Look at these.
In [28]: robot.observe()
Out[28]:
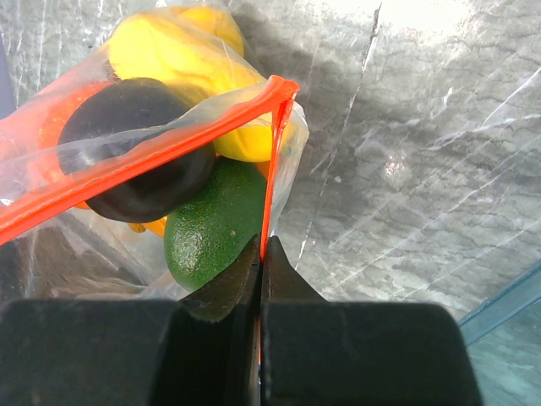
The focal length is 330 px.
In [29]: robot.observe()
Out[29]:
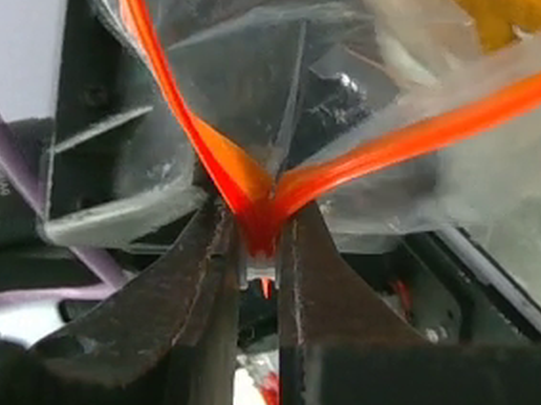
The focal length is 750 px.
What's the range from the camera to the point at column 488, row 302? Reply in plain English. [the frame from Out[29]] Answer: The point at column 488, row 302 sits about 17.3 inches away.
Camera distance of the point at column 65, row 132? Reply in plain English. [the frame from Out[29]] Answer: It's 8.1 inches away.
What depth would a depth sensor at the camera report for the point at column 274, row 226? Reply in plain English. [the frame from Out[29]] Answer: The point at column 274, row 226 sits about 5.1 inches away.
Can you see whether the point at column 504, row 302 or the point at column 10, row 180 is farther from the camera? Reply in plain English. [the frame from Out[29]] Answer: The point at column 504, row 302.
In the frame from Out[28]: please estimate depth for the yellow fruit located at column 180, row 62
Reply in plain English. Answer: 6.6 inches, roughly.
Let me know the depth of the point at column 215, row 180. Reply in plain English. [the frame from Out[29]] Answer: Maybe 5.4 inches.
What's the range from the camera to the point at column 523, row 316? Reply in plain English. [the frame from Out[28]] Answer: I'd say 8.2 inches.
